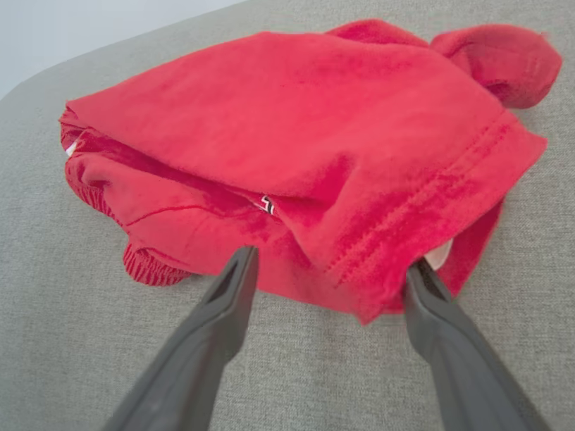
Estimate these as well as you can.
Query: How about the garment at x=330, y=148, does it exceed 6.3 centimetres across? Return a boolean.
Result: true
